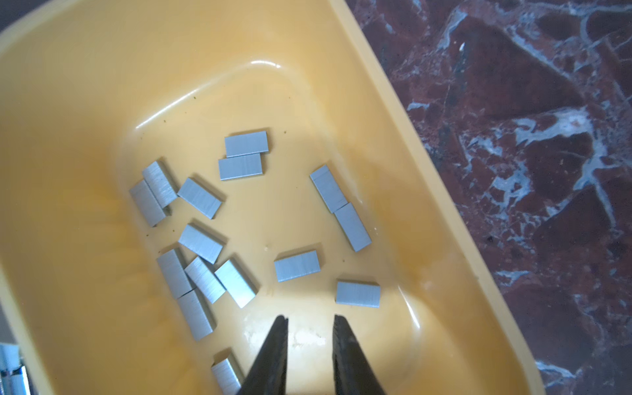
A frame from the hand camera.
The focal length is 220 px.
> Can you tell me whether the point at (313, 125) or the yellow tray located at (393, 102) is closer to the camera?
yellow tray located at (393, 102)
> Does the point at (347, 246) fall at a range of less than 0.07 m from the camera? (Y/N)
N
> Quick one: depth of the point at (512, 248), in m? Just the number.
0.146
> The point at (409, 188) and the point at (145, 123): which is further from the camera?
point at (145, 123)
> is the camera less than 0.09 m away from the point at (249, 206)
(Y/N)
N
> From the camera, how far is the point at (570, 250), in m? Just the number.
0.145
